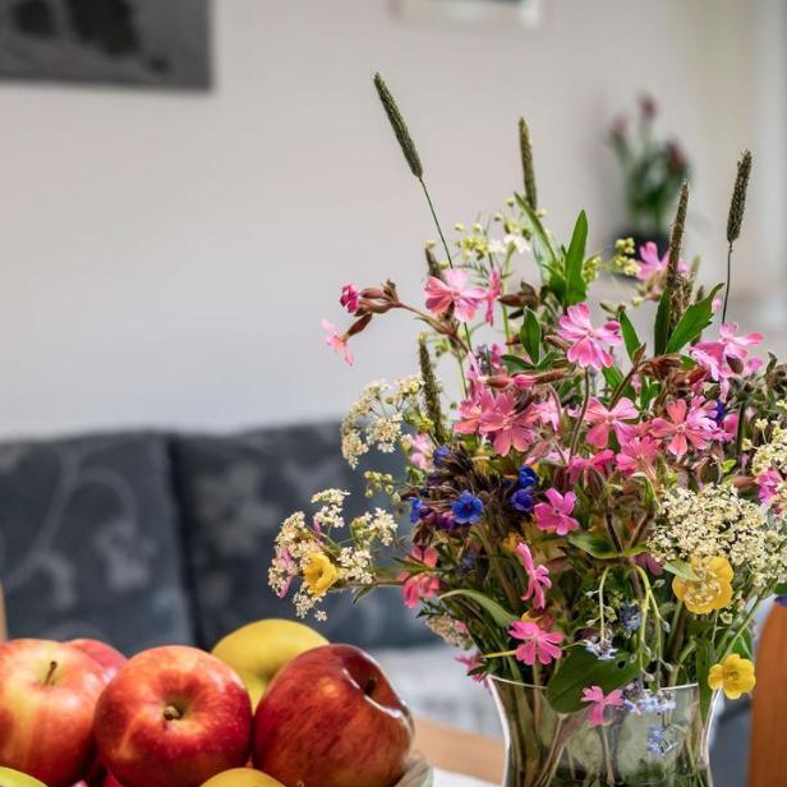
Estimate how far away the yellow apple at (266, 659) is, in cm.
103.6
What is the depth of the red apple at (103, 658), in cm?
102.1
